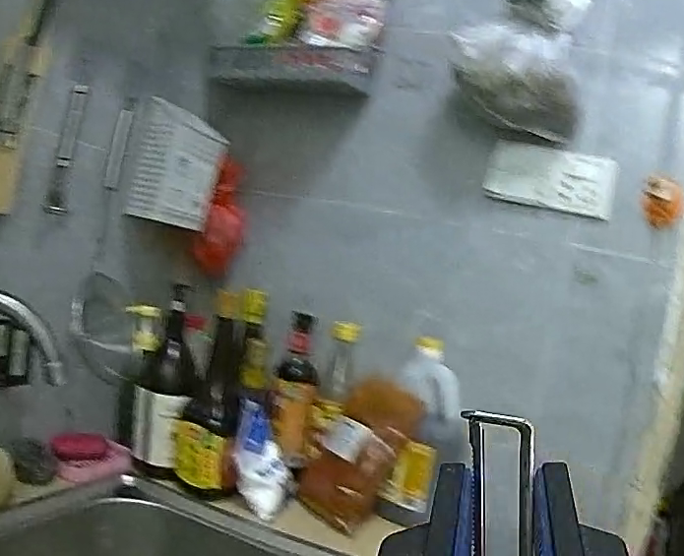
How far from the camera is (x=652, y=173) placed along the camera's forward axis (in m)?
0.753

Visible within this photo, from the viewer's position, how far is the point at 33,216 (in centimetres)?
68.0

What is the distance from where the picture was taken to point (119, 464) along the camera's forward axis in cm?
76.8

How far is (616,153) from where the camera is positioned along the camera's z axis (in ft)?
2.539

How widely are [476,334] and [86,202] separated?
22.52 inches

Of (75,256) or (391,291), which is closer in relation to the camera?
(75,256)

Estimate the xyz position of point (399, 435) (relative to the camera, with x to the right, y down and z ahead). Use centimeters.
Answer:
(6.9, 20.0, 75.1)

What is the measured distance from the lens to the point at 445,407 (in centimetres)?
76.8

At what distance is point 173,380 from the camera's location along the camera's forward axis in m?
0.786

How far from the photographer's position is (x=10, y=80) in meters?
0.584

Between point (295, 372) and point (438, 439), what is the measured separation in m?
0.238

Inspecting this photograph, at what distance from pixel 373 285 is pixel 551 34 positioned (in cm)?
44.4

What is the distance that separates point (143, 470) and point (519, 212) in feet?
2.103

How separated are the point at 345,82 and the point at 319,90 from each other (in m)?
0.101

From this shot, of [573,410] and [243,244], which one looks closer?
[573,410]

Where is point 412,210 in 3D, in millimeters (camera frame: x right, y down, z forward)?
(102, -100, 882)

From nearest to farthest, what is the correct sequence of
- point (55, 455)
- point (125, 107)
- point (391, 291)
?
point (55, 455), point (125, 107), point (391, 291)

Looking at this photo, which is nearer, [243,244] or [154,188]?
[154,188]

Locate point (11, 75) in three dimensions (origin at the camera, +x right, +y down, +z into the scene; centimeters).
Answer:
(-38.7, -22.7, 58.4)

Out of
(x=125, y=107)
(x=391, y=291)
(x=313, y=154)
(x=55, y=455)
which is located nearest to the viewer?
(x=55, y=455)

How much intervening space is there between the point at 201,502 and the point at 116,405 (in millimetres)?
228

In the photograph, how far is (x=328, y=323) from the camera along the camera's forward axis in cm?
92.2

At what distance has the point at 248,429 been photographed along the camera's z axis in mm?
754
